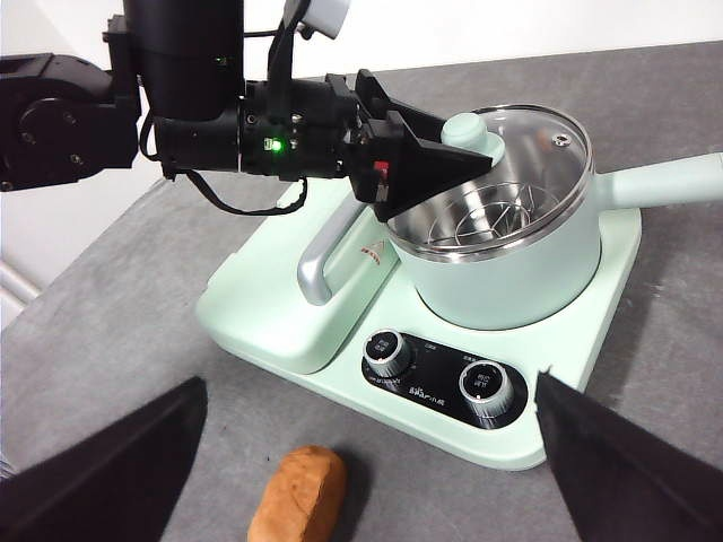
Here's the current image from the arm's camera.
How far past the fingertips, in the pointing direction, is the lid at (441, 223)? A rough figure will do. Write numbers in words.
Twenty-eight centimetres.
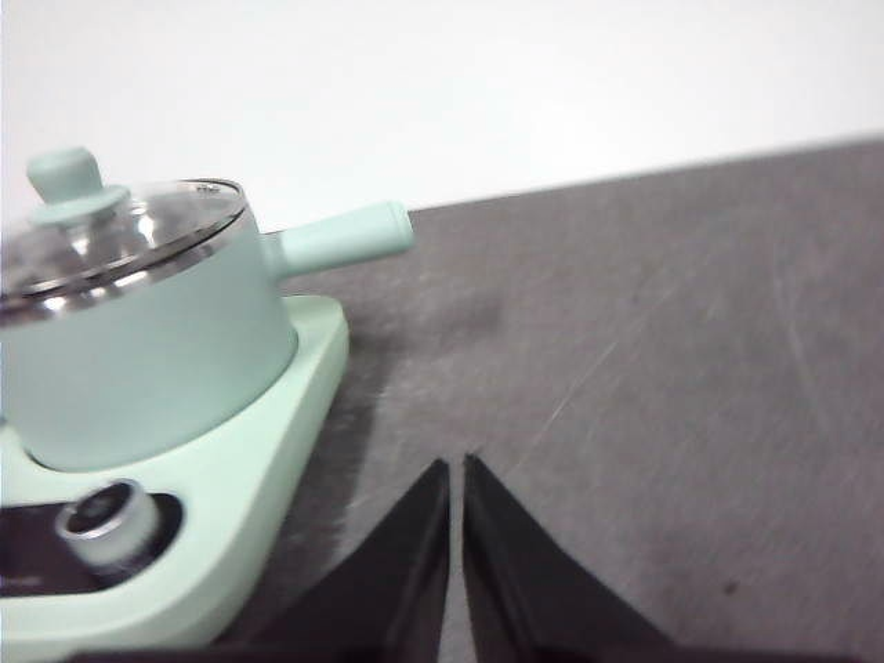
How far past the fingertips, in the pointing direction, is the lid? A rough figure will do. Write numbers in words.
Twenty centimetres.
